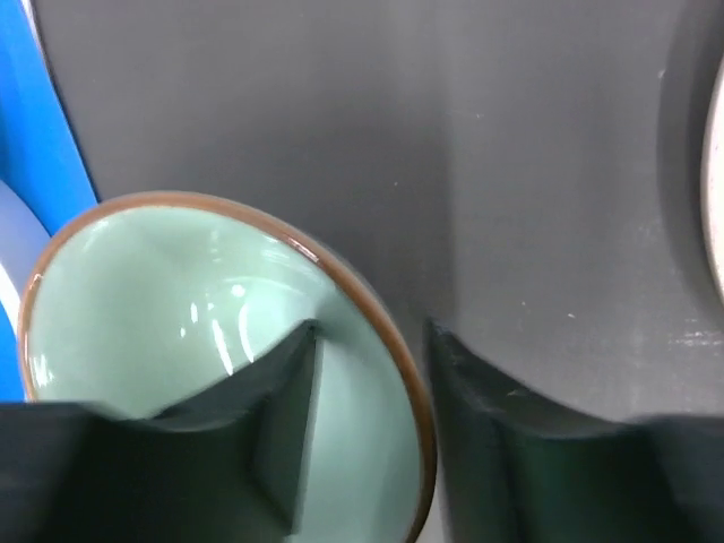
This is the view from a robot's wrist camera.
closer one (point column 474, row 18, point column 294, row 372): point column 294, row 372
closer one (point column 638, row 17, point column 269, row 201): point column 638, row 17
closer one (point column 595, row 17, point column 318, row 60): point column 595, row 17
